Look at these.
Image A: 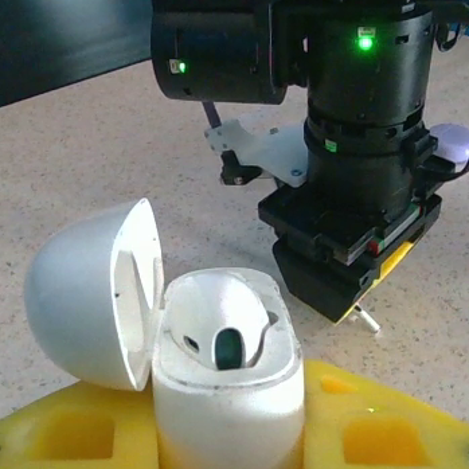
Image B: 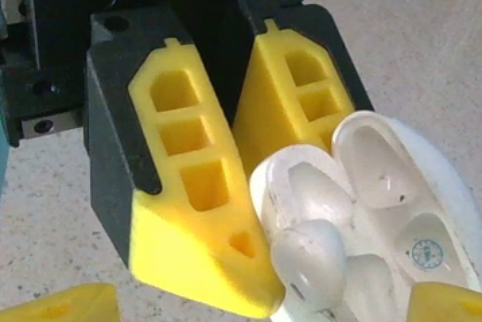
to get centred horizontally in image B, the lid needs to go left.
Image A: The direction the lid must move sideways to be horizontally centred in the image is right.
